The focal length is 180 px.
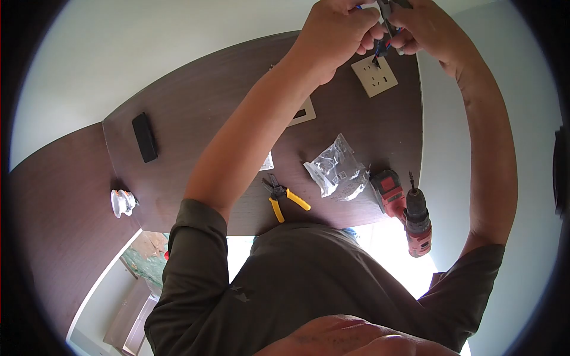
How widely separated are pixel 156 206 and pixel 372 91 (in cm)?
83.2

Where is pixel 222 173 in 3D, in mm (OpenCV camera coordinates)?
(-80, 1, 208)

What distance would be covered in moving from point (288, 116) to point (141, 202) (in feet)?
2.578

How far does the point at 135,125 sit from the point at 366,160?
2.392 ft

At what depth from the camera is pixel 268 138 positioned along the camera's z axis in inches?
8.12

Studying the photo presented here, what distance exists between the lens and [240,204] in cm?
55.0

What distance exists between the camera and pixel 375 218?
522 millimetres

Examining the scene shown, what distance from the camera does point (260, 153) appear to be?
218mm

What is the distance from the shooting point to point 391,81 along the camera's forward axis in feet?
1.094

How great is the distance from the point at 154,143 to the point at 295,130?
45.0cm

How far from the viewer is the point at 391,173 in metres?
0.424

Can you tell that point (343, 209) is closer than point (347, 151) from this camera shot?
No

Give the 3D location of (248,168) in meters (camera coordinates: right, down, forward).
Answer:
(-0.051, -0.005, 0.226)

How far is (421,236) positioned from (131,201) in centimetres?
96.0

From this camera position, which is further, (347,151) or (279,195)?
(279,195)

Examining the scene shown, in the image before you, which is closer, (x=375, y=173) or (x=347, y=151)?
(x=347, y=151)

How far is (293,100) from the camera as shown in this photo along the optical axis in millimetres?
179

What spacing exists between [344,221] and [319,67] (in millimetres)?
472

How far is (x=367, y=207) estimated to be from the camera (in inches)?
19.91

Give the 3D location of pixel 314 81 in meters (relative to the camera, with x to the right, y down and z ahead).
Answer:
(0.026, -0.094, 0.171)

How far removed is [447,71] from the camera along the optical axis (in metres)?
0.114
